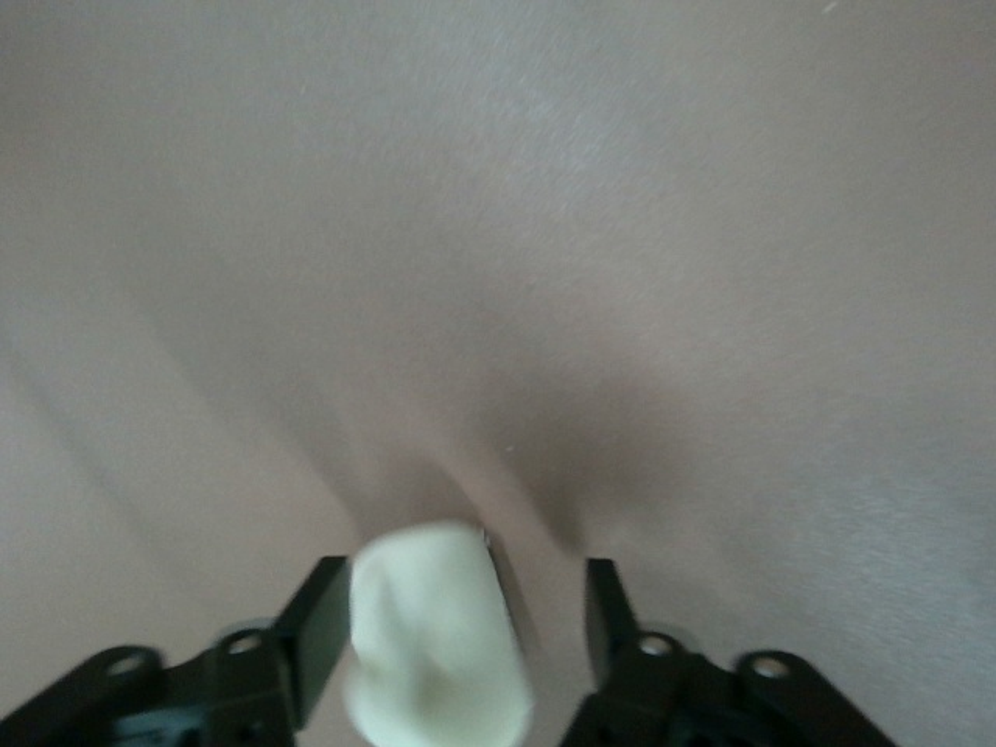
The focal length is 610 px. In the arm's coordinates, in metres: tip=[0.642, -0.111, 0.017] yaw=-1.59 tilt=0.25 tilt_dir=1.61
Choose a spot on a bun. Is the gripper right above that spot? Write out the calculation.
Bun: pixel (438, 637)
Spot straight below the gripper: (465, 608)
Gap right in the picture ≈ -0.005 m
Gap up in the picture ≈ -0.004 m
Picture right, in the arm's axes = (cos(yaw), sin(yaw)) = (cos(-1.59), sin(-1.59)) = (-0.019, -1.000)
Picture up, in the arm's axes = (-sin(yaw), cos(yaw)) = (1.000, -0.019)
Move = gap right × picture right + gap up × picture up = -0.005 × (-0.019, -1.000) + (-0.004) × (1.000, -0.019) = (-0.004, 0.005) m
Target = tip + move = (0.642, -0.111) + (-0.004, 0.005) = (0.638, -0.106) m
Distance to move = √((-0.004)² + 0.005²) = 0.006 m
Lined up (within 0.02 m)? 0.006 < 0.02, so yes
